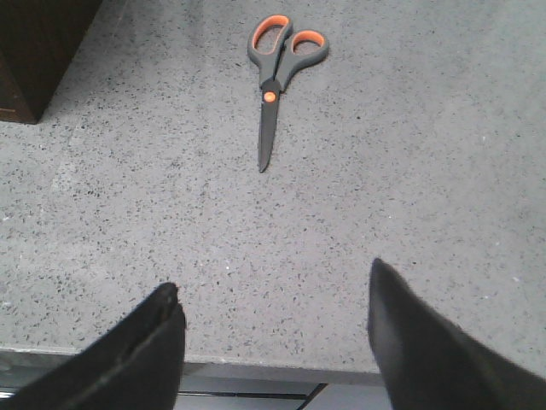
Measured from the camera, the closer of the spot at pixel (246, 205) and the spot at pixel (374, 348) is the spot at pixel (374, 348).
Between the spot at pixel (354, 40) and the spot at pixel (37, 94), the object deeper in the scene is the spot at pixel (354, 40).
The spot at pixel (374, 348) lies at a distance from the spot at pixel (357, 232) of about 19.8 cm.
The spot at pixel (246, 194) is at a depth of 31.8 cm.
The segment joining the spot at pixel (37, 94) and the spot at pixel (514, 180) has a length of 38.9 cm.
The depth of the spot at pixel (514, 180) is 35.2 cm.
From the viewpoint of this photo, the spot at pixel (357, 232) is 30.8 cm away.
